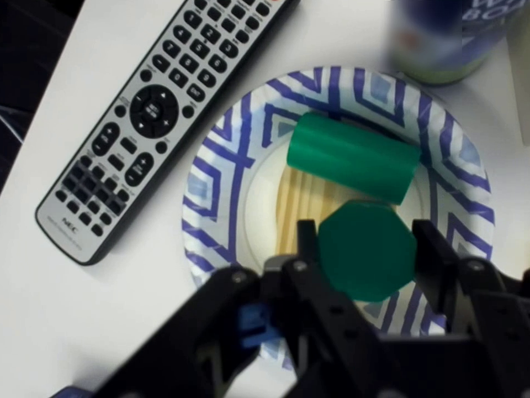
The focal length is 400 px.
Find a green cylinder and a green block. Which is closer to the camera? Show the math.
Green cylinder: at (354, 158), depth ≈ 19.8 cm
Green block: at (367, 260), depth ≈ 16.1 cm
Comparison: 16.1 < 19.8
Closer to the camera: green block
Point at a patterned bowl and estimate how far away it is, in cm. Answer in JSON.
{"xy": [213, 210], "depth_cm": 21.6}
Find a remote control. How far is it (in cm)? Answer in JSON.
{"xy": [155, 110], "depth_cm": 22.7}
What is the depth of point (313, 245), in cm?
14.2
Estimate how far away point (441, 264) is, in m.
0.133
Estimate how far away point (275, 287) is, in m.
0.123
